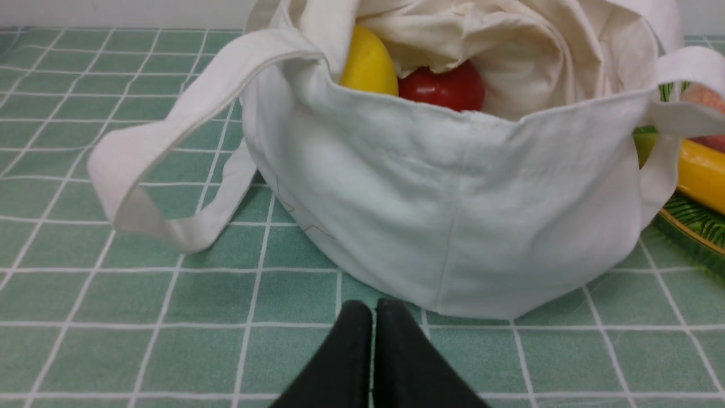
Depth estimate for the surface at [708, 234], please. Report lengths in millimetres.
312 mm
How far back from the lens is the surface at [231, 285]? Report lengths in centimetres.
28.5 cm
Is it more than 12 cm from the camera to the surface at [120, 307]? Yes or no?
yes
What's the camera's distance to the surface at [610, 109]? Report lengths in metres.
0.183 m
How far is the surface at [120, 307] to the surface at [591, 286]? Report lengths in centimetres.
25.7 cm
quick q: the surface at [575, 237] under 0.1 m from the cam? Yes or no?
no
